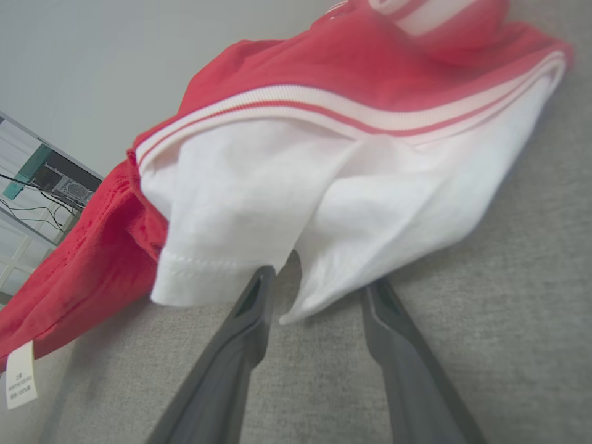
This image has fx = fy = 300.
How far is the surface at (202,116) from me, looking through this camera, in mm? 100 millimetres
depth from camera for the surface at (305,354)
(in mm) 105 millimetres
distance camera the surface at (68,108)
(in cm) 69.4 centimetres
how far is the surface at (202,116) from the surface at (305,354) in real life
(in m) 0.087 metres
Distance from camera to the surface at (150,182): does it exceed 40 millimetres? Yes
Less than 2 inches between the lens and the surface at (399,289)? No
